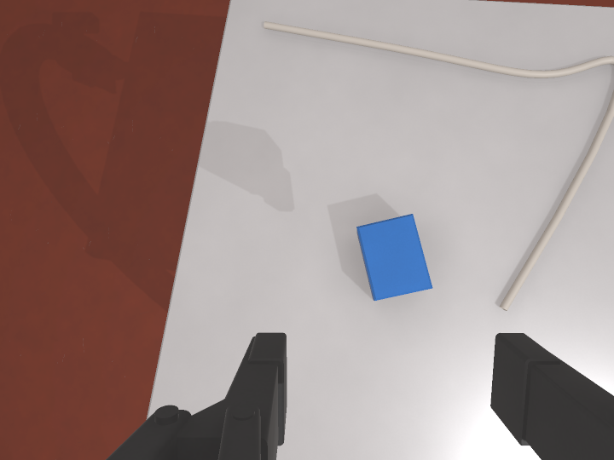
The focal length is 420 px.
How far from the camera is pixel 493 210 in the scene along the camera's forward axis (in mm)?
282

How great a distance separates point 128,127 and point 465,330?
48.80 inches

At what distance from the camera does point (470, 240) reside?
0.28 metres

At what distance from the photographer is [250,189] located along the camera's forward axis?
0.31 m

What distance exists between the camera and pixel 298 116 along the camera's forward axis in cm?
31.0

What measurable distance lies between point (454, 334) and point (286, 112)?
0.20 m

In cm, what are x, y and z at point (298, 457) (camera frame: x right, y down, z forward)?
(-0.5, 14.9, 27.3)

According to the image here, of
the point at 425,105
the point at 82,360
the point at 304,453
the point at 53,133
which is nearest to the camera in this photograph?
the point at 304,453

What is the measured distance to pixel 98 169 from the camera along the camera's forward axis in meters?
1.25

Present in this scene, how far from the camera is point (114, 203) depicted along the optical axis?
123.0 centimetres

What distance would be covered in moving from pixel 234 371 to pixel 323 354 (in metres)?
0.06

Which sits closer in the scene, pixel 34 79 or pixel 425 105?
pixel 425 105

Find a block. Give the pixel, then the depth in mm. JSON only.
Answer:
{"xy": [393, 257], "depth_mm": 253}

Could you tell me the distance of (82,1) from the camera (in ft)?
4.45

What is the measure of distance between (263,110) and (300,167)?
0.177ft

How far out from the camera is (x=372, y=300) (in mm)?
283

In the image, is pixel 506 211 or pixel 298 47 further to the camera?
pixel 298 47

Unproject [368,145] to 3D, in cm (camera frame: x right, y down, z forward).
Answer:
(4.4, -6.1, 30.0)
